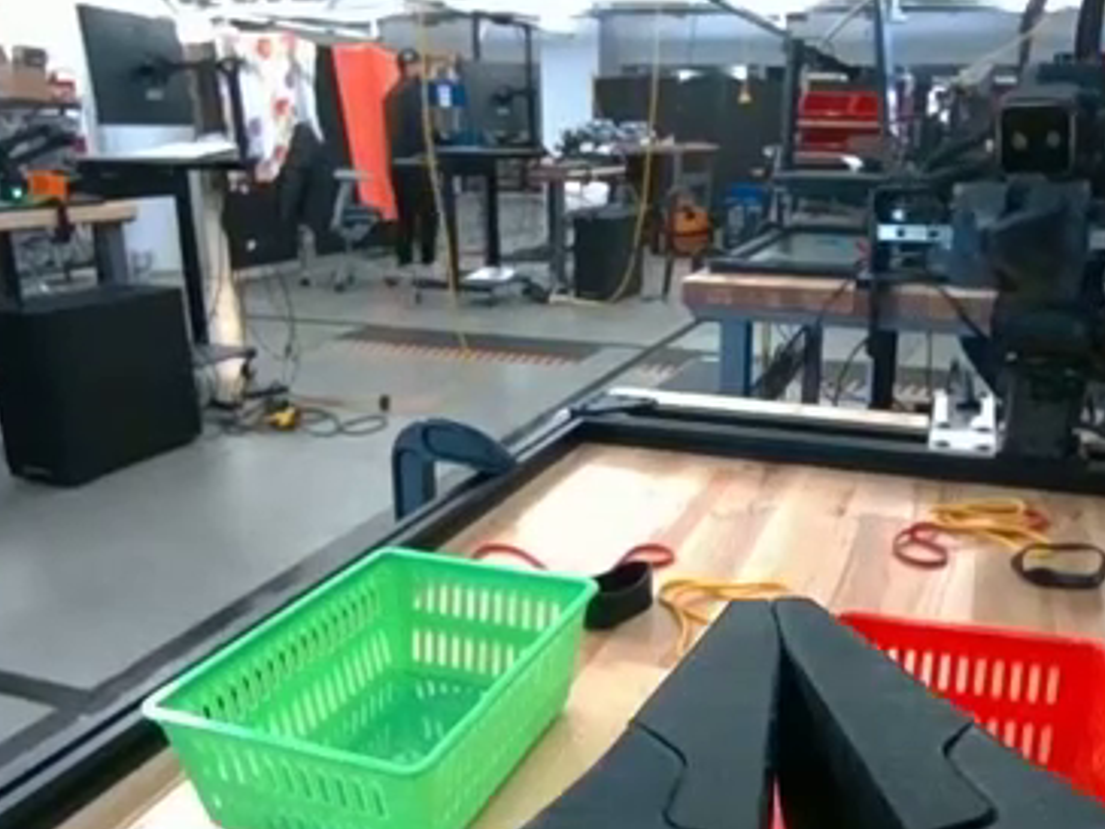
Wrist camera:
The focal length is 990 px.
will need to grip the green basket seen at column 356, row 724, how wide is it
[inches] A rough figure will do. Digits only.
7

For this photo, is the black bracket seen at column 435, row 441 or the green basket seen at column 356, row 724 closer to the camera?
green basket

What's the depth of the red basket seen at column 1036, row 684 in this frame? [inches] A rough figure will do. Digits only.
16

